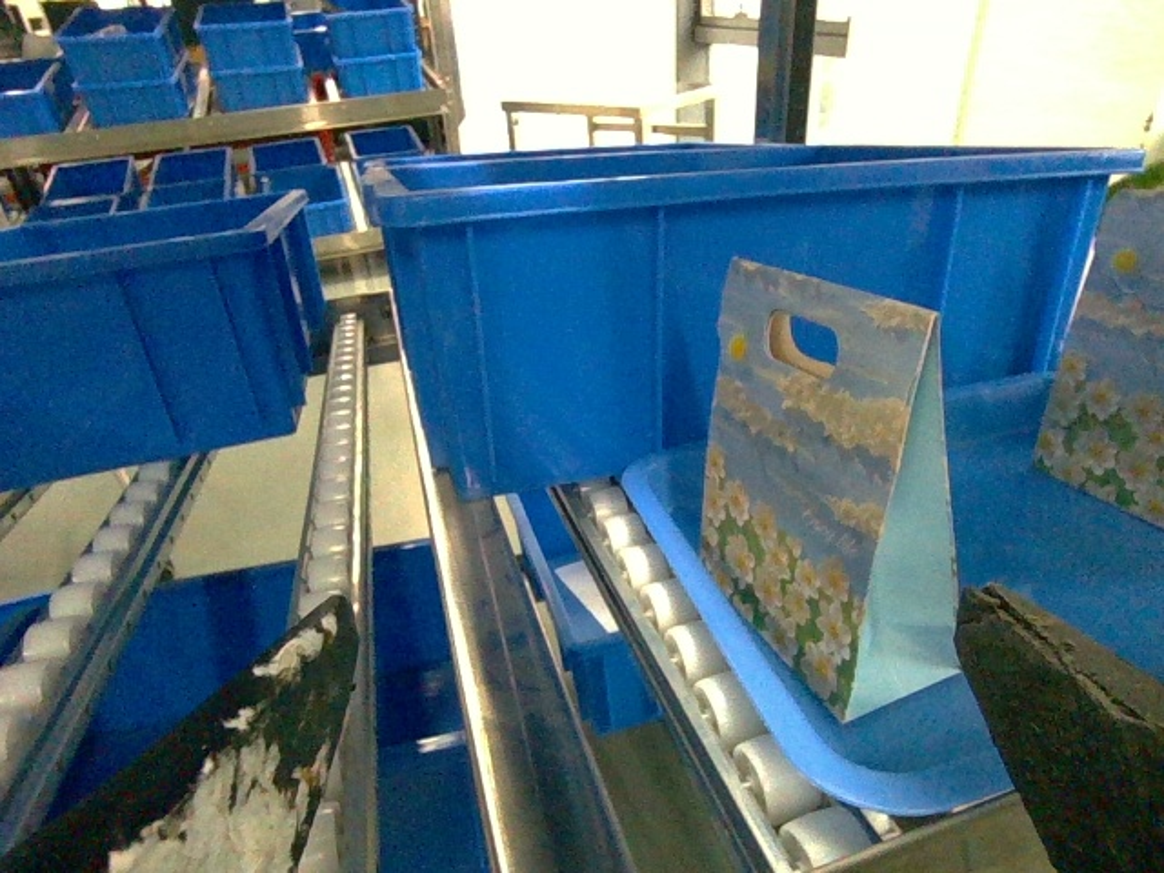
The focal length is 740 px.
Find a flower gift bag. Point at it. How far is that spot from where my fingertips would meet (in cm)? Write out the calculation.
Where the fingertips would meet: at (660, 619), depth ≈ 10.0 cm
Flower gift bag: at (826, 481), depth ≈ 26.0 cm
Ahead = object depth - fingertip depth = 26.0 - 10.0 = 16.0 cm
Right of the fingertips ≈ 7.3 cm
Down from the fingertips ≈ -1.3 cm
Distance = √(ahead² + right² + down²) = √(16.0² + 7.3² + (-1.3)²) = 17.6 cm
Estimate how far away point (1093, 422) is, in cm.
38.2
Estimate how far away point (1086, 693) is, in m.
0.078
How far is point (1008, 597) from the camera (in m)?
0.094
